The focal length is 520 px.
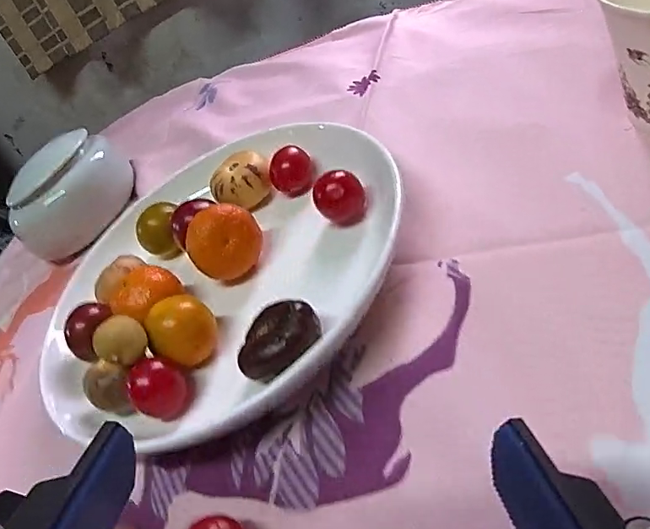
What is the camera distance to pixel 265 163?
1.159 feet

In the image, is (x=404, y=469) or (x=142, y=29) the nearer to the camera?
(x=404, y=469)

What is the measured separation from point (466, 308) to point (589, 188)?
9.5cm

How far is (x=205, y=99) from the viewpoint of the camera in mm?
556

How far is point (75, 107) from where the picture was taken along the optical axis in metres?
1.205

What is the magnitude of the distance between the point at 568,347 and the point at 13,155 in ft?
5.277

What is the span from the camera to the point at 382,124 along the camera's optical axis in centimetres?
36.2

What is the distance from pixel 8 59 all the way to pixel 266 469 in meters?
1.376

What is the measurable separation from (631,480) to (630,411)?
1.09 inches

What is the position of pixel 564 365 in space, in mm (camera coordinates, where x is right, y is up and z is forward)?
(96, -40, 191)

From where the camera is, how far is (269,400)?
205 millimetres

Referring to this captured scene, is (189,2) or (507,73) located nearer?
(507,73)

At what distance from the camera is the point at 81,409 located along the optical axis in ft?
0.892

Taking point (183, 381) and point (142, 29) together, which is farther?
point (142, 29)

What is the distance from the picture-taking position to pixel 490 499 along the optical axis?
168mm

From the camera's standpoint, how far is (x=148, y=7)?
94.9 centimetres

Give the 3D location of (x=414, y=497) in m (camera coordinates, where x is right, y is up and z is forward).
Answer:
(0.034, -0.088, 0.182)

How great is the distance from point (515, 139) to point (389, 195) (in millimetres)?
95

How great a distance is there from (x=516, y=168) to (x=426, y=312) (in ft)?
0.344

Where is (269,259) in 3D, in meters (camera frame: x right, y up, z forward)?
(-0.034, 0.003, 0.316)

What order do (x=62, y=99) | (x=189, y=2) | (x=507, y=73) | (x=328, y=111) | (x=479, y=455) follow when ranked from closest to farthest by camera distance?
(x=479, y=455)
(x=507, y=73)
(x=328, y=111)
(x=189, y=2)
(x=62, y=99)

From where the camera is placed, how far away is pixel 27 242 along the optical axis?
1.482 ft

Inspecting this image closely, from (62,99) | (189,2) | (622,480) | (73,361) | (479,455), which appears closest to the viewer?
(622,480)
